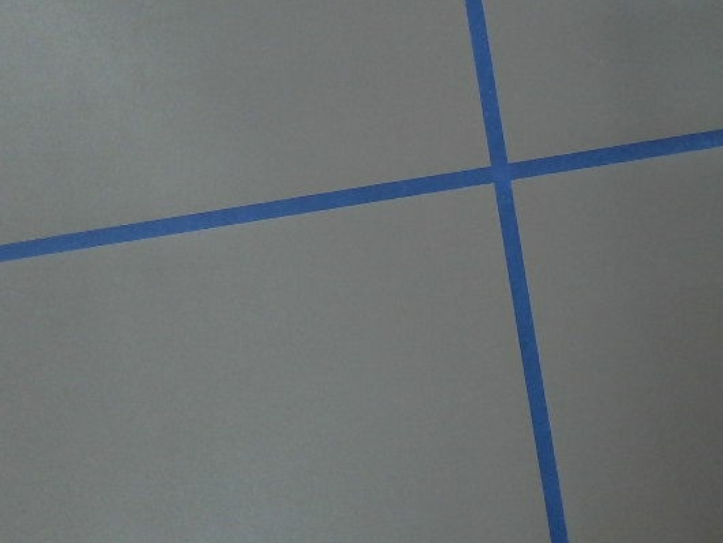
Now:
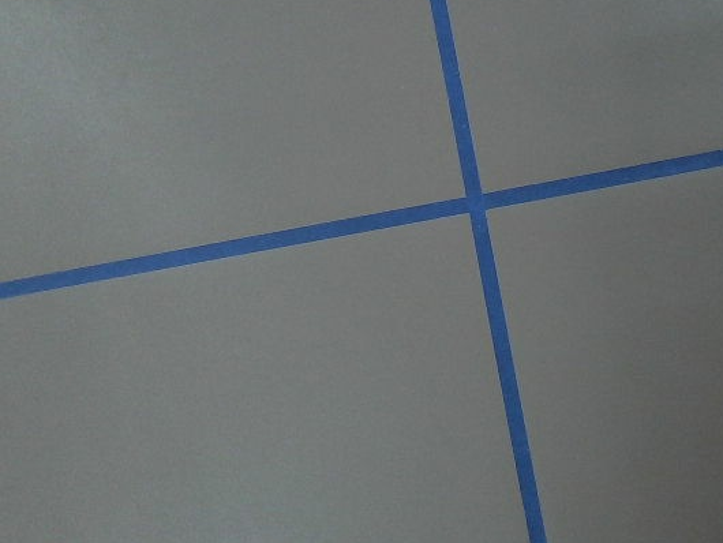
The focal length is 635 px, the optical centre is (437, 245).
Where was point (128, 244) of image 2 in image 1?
[137, 208]
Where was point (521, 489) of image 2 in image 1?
[541, 472]
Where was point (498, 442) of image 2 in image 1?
[518, 423]
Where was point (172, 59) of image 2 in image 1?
[186, 14]
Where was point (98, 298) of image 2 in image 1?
[105, 263]
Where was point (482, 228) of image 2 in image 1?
[507, 199]
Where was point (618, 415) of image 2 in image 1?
[645, 398]
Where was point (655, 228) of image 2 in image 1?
[689, 204]
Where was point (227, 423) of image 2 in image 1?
[236, 396]
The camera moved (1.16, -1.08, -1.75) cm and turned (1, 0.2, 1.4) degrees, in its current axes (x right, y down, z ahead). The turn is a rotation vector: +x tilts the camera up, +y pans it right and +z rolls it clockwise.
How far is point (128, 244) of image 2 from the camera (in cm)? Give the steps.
Match in image 1: (137, 208)
Lens distortion: small
Without the rotation = (137, 208) rotated by (-1, -0.2, -1.4) degrees = (134, 226)
Parallax in y = 226 - 244 = -18 px
Pixels from centre = 226 - 245 = -19 px
Depth = (focal length * move down - pixels from centre * move ahead) / parallax = (635 * (-1.08) - (-19) * (-1.75)) / (-18) = (-685.8 - 33.25) / (-18) = -719.05 / (-18) = 39.9 cm
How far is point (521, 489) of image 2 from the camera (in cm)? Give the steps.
Match in image 1: (541, 472)
Lens distortion: small
Without the rotation = (541, 472) rotated by (-1, -0.2, -1.4) degrees = (545, 482)
Parallax in x = 545 - 521 = 24 px
Pixels from centre = 545 - 437 = 108 px
Depth = (focal length * move right - pixels from centre * move ahead) / parallax = (635 * 1.16 - 108 * (-1.75)) / 24 = (736.6 - (-189)) / 24 = 925.6 / 24 = 38.6 cm
